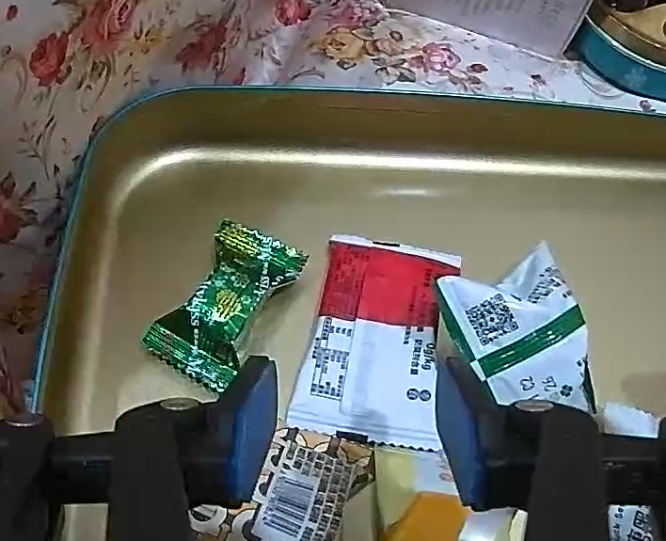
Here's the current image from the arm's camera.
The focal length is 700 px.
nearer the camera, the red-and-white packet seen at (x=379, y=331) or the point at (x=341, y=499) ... the point at (x=341, y=499)
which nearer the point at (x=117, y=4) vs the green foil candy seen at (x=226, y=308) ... the point at (x=117, y=4)
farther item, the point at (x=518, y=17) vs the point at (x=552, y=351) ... the point at (x=518, y=17)
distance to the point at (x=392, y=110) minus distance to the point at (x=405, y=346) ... 42 millimetres
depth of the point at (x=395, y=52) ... 317 millimetres
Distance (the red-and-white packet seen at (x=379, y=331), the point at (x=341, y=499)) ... 58 millimetres
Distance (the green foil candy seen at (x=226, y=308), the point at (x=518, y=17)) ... 209 millimetres
